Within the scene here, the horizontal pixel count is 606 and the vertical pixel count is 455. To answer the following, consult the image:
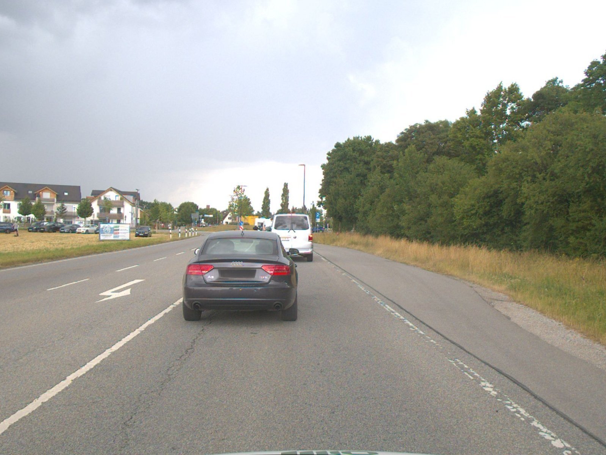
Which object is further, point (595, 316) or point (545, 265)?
point (545, 265)

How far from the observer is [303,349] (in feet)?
24.8

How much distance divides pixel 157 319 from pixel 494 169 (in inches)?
895

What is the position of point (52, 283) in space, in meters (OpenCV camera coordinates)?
(-6.65, 1.42, 16.14)

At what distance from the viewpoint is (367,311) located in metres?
11.0

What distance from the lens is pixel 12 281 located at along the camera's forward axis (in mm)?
16781

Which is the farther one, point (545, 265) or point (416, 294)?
point (545, 265)

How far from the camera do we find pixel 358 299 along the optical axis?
504 inches

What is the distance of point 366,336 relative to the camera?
335 inches

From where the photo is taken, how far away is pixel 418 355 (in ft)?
23.9

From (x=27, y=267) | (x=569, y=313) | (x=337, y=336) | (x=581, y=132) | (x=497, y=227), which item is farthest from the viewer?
(x=497, y=227)

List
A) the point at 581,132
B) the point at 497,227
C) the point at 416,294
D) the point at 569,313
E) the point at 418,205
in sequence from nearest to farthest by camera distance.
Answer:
the point at 569,313, the point at 416,294, the point at 581,132, the point at 497,227, the point at 418,205

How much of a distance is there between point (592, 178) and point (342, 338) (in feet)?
57.8

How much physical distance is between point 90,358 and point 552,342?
19.8ft

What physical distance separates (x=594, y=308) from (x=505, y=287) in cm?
464

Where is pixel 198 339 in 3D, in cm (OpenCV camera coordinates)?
(-142, 144, 830)

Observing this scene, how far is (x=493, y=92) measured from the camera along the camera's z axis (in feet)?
163

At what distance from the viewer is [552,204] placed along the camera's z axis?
25787 mm

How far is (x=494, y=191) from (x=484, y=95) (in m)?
19.6

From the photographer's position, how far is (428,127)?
69.2m

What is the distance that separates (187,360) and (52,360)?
5.04 feet

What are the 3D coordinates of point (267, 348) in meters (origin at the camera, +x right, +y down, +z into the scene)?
(-0.43, 1.42, 7.58)

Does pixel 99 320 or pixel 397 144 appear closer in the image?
pixel 99 320
